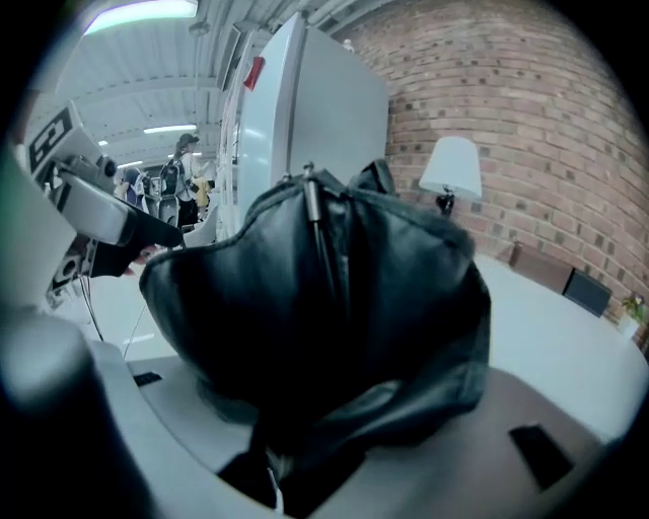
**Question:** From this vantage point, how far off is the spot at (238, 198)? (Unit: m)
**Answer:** Depth: 0.693 meters.

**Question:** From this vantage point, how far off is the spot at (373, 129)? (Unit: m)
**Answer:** Depth: 0.525 meters.

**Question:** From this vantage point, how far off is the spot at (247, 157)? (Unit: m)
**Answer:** Depth: 0.480 meters.

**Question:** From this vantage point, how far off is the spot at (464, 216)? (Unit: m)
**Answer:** Depth: 0.478 meters.

